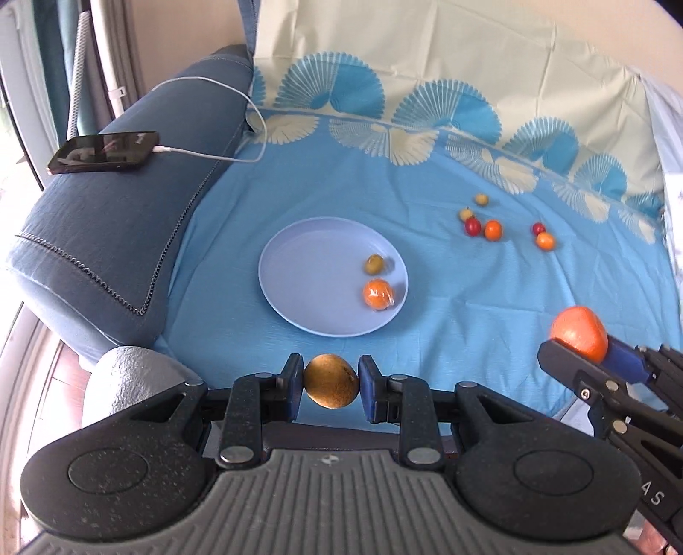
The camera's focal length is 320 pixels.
depth reading for the spot at pixel <363, 203>: 532mm
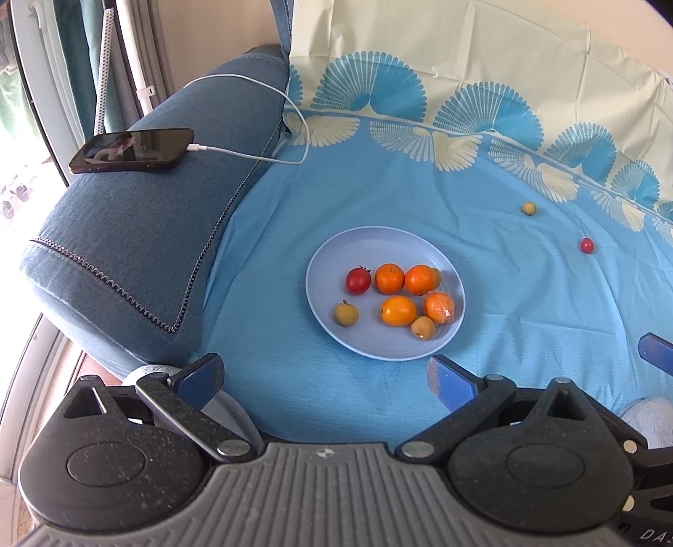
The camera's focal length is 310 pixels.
depth reading for the spot at pixel <577, 415>: 64mm
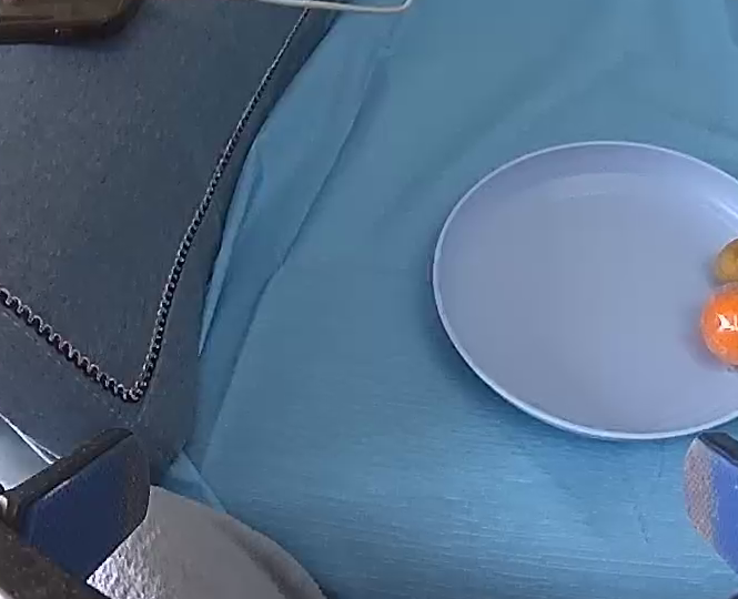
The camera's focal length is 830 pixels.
depth reading for the spot at pixel <133, 49>: 393mm
